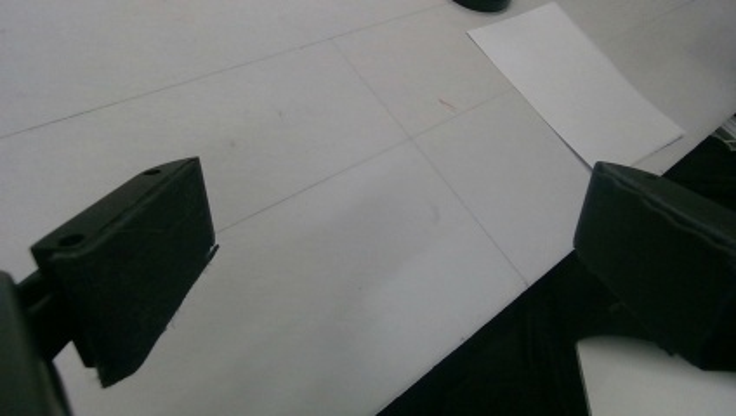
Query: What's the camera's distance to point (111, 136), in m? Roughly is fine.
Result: 0.19 meters
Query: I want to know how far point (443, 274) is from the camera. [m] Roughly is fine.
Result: 0.19 meters
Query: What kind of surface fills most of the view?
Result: A pale, flat surface with thin lines
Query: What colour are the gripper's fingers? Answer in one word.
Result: Black
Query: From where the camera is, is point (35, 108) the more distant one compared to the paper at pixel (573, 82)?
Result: no
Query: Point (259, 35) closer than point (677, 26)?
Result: yes
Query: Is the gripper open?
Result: Yes, its fingers are wide apart.
